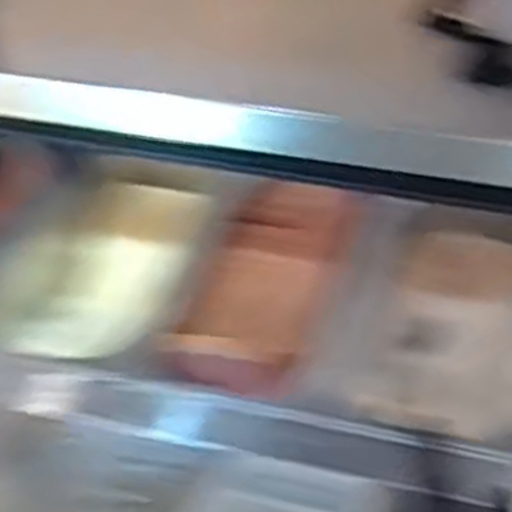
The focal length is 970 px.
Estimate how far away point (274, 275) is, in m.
0.895
